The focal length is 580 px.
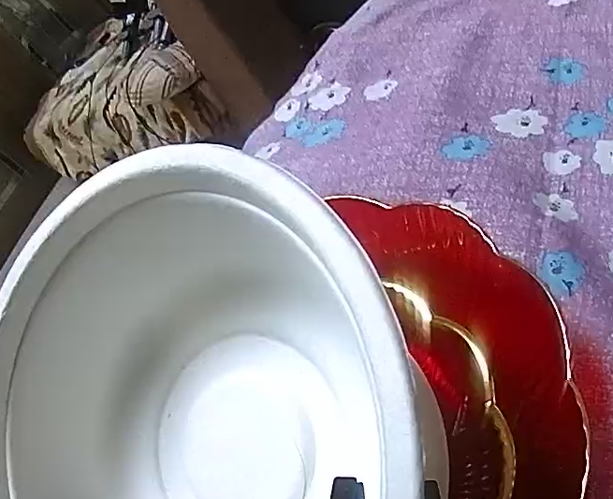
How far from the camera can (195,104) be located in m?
1.57

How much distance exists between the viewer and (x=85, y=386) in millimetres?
179

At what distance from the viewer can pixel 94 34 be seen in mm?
2826

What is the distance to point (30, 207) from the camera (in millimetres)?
2963

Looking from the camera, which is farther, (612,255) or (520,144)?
(520,144)

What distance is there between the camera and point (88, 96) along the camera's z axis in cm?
208.6

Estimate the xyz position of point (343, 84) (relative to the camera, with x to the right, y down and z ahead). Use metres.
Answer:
(0.022, -0.106, 0.359)

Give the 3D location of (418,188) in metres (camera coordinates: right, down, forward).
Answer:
(0.053, -0.030, 0.271)

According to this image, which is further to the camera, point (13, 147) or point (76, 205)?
point (13, 147)

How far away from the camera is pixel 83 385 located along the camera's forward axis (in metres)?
0.18

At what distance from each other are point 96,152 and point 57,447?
224.4cm

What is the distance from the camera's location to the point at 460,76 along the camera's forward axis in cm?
31.3

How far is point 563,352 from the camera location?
150 millimetres

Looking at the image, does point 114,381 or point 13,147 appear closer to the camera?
point 114,381

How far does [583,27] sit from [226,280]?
0.26 metres

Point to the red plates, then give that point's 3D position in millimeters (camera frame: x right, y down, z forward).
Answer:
(504, 359), at (62, 34, 171)

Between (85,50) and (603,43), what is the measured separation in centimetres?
293.7

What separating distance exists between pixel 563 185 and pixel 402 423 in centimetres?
18.5
